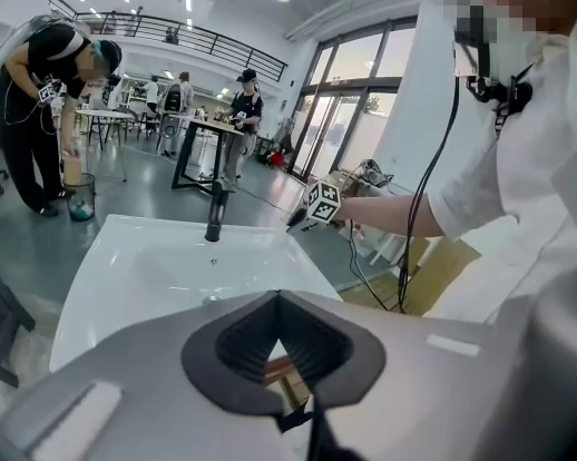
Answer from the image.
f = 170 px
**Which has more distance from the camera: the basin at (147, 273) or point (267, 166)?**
point (267, 166)

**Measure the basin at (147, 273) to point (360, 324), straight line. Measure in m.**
0.396

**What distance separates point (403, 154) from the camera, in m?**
1.827

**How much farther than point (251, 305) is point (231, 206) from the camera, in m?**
1.609

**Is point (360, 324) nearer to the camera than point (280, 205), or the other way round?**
point (360, 324)

